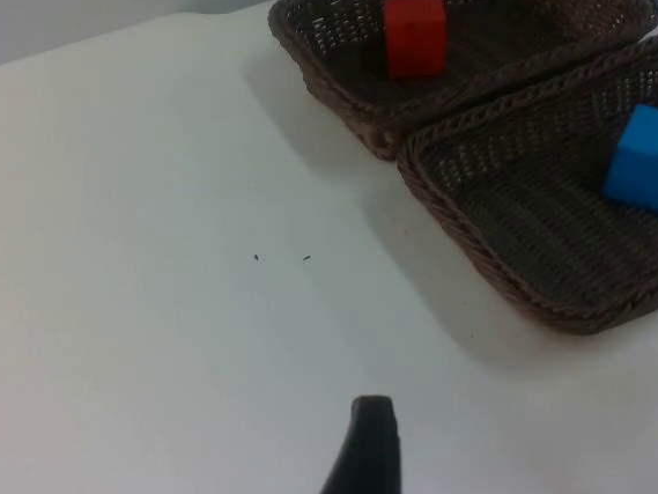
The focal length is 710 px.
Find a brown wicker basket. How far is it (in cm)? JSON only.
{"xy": [525, 16], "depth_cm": 67.0}
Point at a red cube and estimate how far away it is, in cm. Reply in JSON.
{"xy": [415, 16], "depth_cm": 58.4}
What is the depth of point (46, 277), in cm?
51.8
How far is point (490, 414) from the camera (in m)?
0.43
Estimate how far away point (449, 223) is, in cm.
44.7
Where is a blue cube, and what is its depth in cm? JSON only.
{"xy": [651, 163], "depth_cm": 48.3}
